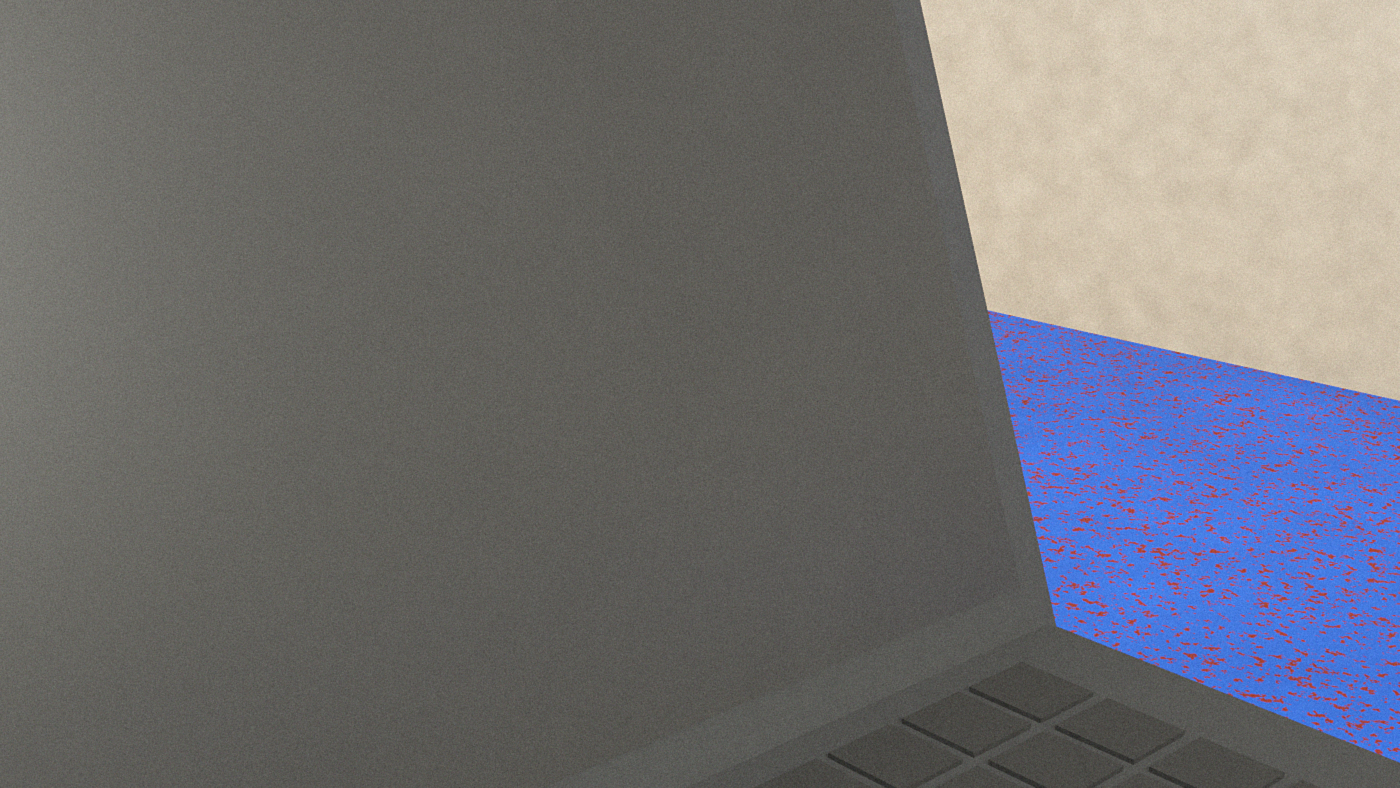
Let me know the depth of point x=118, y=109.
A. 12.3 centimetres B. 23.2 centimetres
B
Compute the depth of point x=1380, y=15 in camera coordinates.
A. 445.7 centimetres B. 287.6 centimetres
B
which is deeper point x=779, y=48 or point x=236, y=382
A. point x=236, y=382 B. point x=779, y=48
B
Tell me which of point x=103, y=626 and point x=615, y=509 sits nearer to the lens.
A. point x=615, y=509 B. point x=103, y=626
B
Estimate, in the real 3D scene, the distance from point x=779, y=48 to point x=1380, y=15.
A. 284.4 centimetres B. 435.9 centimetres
A
